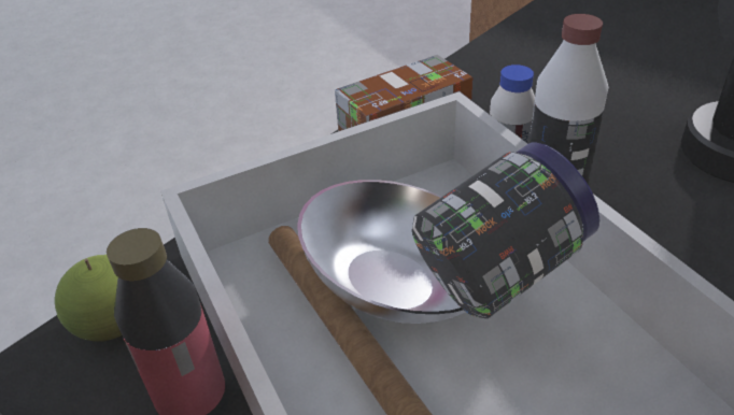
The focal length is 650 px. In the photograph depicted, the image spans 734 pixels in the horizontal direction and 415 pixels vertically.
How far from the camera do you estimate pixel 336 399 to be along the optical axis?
0.467m

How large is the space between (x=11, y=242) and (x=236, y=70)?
1.077 meters

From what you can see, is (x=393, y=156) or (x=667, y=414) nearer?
(x=667, y=414)

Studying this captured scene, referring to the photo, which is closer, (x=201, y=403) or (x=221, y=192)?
(x=201, y=403)

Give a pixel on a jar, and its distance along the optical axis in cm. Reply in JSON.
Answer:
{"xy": [506, 228], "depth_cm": 40.0}

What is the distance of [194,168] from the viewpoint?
6.868 feet

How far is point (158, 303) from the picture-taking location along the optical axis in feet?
1.249

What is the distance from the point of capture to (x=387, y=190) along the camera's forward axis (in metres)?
0.575

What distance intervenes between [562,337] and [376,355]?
0.486 ft

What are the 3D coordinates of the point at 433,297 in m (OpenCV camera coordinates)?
(0.054, 0.073, 0.524)

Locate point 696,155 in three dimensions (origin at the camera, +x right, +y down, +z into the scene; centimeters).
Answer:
(33.4, -5.3, 64.2)

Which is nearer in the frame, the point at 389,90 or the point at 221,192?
the point at 221,192

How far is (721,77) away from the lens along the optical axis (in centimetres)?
78.2

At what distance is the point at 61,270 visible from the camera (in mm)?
1771

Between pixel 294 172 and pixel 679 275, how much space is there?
0.326 metres

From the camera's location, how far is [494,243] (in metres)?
0.398

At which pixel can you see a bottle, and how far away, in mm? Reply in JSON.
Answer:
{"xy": [572, 95], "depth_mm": 517}

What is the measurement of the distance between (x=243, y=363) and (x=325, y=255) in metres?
0.139

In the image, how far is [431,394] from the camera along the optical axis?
465 millimetres

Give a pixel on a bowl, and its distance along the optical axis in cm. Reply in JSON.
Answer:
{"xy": [373, 249], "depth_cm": 55.9}
